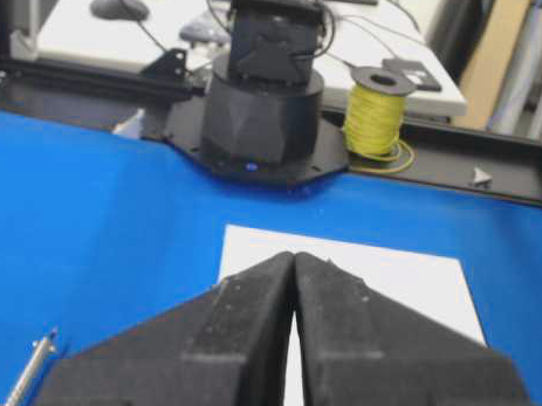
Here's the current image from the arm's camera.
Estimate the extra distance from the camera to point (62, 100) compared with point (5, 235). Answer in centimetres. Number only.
26.4
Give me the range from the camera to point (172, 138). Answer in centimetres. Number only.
79.7
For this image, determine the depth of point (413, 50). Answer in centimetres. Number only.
127.7
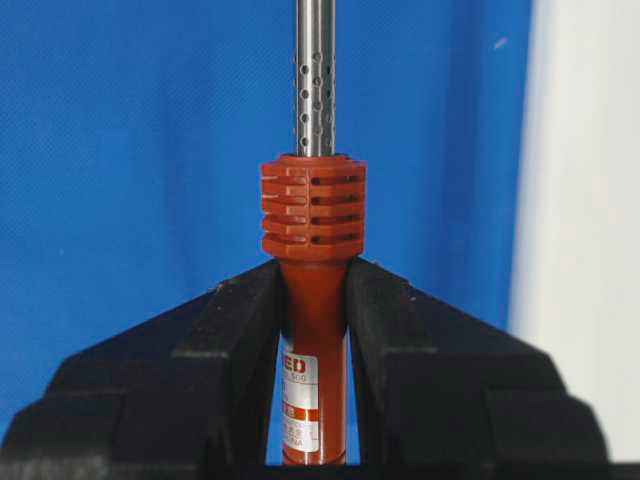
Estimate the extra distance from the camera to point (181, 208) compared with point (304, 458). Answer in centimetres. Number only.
8.0
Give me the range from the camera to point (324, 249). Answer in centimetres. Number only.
14.6
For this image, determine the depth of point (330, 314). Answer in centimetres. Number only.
15.3
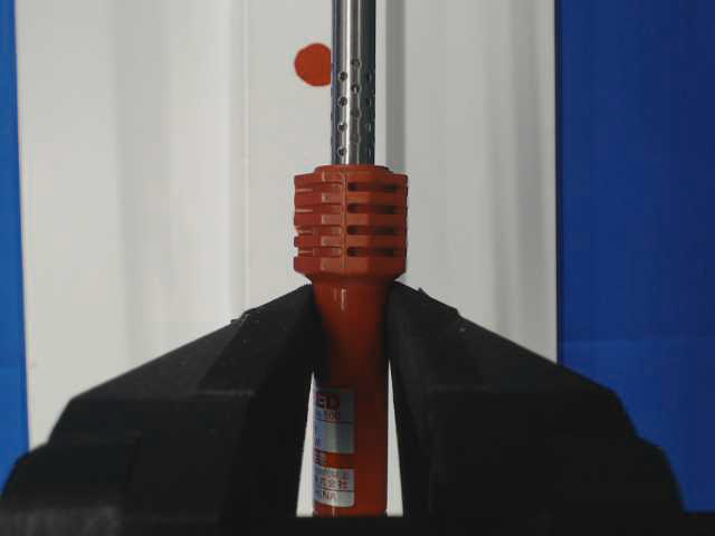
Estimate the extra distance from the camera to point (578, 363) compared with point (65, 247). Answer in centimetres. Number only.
4.6
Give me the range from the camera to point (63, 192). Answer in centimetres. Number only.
28.0
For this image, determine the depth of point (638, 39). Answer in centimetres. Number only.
32.7
